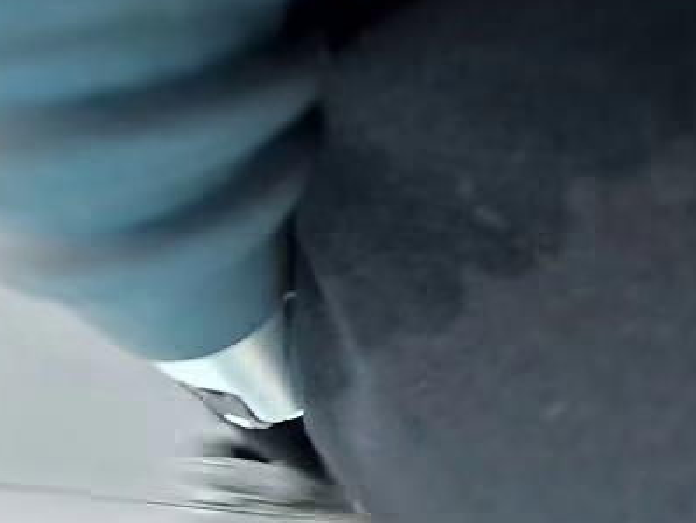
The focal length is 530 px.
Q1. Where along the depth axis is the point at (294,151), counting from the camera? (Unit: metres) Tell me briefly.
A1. The depth of the point at (294,151) is 0.076 m.

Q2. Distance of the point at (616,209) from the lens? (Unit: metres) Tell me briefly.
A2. The scene depth at the point at (616,209) is 0.059 m.

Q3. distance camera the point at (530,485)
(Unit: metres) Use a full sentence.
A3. Measured from the camera, the point at (530,485) is 0.068 m away.

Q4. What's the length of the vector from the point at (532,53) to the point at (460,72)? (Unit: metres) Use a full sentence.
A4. The point at (460,72) lies at a distance from the point at (532,53) of about 0.009 m.

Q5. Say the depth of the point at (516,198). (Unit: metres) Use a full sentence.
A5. In this image, the depth of the point at (516,198) is roughly 0.064 m.

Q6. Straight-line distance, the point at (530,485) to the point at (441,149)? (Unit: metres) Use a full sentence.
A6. Between the point at (530,485) and the point at (441,149), the distance is 0.047 m.

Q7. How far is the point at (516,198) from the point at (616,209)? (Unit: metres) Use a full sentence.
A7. A string stretched from the point at (516,198) to the point at (616,209) would measure 0.012 m.

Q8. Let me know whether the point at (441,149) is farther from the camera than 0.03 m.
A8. Yep.

